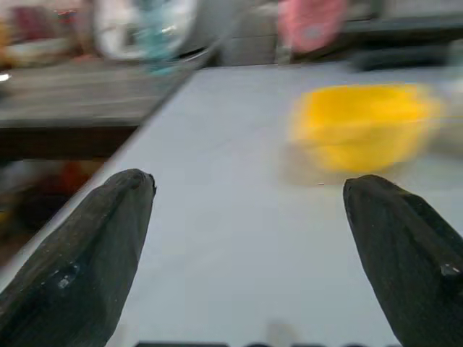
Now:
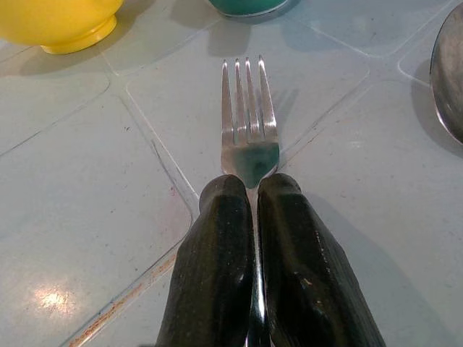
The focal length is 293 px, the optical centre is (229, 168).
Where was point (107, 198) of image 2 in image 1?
out of view
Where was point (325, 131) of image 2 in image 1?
out of view
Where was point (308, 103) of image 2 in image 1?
out of view
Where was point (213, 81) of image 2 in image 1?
out of view
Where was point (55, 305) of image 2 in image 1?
out of view
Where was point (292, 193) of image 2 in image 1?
on the gripper
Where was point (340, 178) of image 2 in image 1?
out of view
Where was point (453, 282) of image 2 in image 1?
out of view
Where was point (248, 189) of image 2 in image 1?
out of view
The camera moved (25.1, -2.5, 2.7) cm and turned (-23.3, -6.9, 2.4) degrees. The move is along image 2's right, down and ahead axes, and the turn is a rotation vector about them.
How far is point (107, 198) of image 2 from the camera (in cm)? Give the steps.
In image 1: out of view, so can't triangulate
Depth by eye ≈ 12.2 cm
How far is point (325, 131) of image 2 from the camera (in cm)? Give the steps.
In image 1: out of view, so can't triangulate
Depth by eye ≈ 12.0 cm
